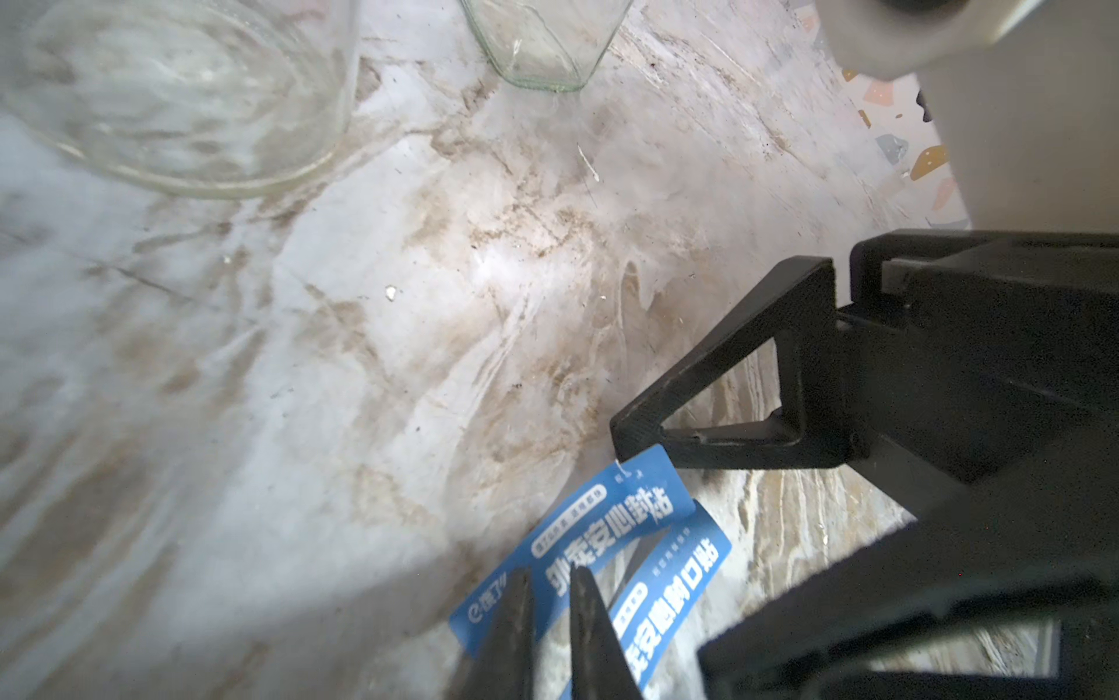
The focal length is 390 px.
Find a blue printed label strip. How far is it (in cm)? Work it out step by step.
Pixel: (654, 604)
Edges: (634, 575), (690, 610)
Size in pixels = sqrt((690 - 634)^2 + (610 - 575)^2) = 66 px
Physical size: about 2.0 cm
Distance = focal length * physical size / size in pixels = 390 * 2.0 / 66 = 11.8 cm
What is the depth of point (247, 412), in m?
0.08
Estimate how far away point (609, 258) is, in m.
0.16
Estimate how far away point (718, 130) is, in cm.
25.2
